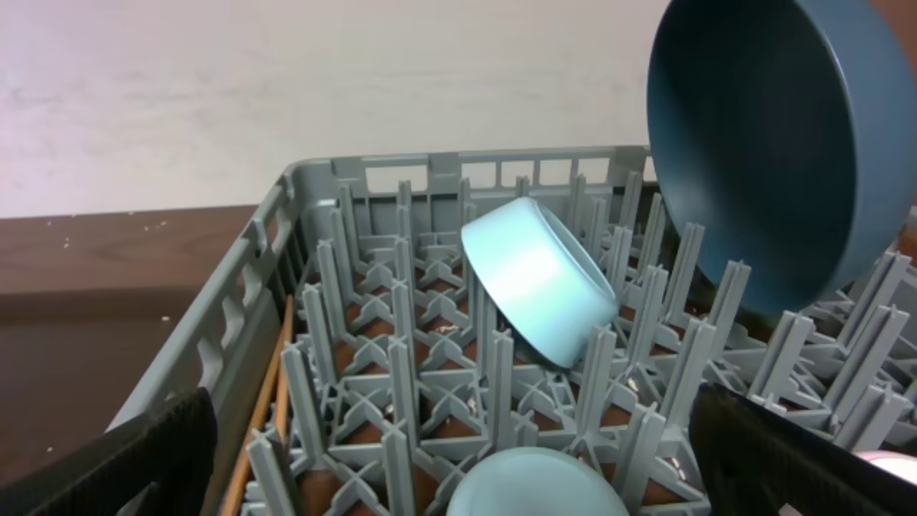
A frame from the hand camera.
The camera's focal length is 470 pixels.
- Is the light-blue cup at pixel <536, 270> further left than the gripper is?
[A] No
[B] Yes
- [A] No
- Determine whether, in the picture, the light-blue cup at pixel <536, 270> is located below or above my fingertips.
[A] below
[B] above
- [B] above
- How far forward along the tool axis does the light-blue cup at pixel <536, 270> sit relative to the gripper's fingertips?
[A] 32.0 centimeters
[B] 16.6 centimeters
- [B] 16.6 centimeters
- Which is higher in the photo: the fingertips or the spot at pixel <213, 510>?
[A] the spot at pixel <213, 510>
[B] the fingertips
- [B] the fingertips
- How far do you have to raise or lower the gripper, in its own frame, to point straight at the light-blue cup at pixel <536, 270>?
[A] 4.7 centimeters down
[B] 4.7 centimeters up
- [A] 4.7 centimeters down
